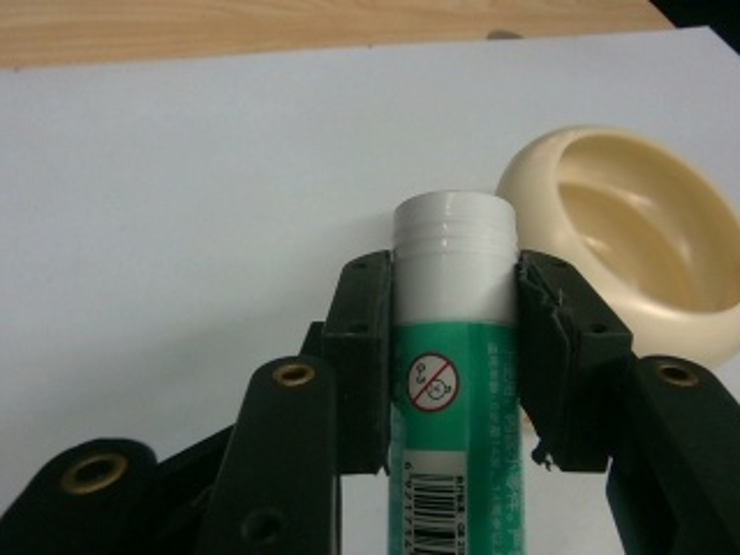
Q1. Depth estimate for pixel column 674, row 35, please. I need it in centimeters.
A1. 46.8cm

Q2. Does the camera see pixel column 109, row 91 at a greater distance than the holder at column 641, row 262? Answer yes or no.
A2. Yes

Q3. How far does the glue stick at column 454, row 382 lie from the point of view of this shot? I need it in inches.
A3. 3.4in

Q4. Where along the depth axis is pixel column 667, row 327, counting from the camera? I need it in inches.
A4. 5.6in

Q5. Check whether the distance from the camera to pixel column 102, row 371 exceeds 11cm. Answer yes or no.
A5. Yes

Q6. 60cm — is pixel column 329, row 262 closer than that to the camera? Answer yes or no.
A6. Yes

